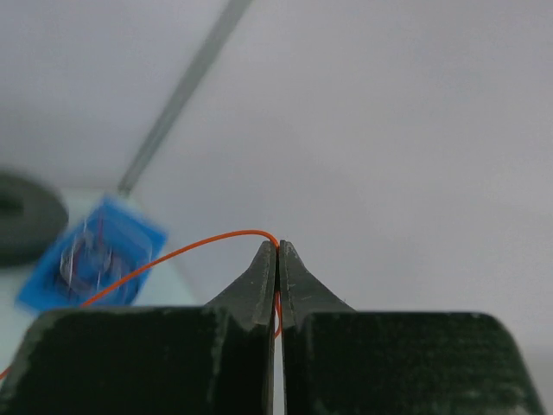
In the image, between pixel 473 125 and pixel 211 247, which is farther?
pixel 211 247

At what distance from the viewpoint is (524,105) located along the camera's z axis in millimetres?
469

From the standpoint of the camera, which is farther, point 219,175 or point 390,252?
point 219,175

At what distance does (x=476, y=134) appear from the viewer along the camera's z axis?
501mm

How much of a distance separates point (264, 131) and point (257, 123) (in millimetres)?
29

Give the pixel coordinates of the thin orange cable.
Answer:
(173, 255)

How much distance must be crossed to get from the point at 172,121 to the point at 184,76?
0.116 metres

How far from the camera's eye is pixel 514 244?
47.7 centimetres

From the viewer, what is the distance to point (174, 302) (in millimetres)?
742

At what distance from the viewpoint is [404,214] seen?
1.840ft

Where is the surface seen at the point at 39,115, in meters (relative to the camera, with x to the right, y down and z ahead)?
(-0.479, -0.173, 0.674)

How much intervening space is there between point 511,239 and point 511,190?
0.231 ft

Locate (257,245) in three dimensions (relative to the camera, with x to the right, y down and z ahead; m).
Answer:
(-0.047, 0.091, 0.725)

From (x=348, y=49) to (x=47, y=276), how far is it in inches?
24.80

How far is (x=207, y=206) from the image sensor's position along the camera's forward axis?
80.1 centimetres

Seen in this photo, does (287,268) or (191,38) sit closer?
(287,268)

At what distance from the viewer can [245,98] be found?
0.738m

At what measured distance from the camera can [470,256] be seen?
508 millimetres
